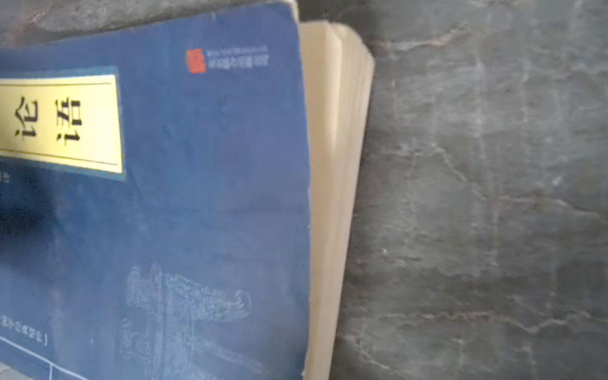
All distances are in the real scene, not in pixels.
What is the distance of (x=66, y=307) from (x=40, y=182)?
0.145 ft

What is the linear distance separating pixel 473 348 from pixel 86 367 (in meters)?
0.133

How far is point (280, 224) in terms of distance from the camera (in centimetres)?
10.4

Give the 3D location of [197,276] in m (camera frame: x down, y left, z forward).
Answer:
(0.024, 0.032, 0.117)

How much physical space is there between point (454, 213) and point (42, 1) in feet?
0.687

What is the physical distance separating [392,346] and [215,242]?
0.058 metres

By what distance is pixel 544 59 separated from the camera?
106mm

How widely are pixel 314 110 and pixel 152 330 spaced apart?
0.084 metres

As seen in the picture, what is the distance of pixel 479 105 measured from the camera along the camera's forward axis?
0.111 m

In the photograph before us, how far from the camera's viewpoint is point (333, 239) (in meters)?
0.106

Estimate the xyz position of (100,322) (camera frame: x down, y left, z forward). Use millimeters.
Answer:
(44, 72, 138)

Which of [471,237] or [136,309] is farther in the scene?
[136,309]

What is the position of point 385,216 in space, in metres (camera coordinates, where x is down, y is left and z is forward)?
(0.008, -0.024, 0.118)

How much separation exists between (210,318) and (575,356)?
0.095m

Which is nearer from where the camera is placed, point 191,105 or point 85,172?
point 191,105

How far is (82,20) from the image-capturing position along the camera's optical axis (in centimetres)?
18.6

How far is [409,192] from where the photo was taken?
0.116 meters

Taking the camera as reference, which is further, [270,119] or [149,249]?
[149,249]

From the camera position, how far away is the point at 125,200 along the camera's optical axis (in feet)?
0.426

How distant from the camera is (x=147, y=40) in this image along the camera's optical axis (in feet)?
0.400

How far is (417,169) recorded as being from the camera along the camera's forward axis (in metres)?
0.116
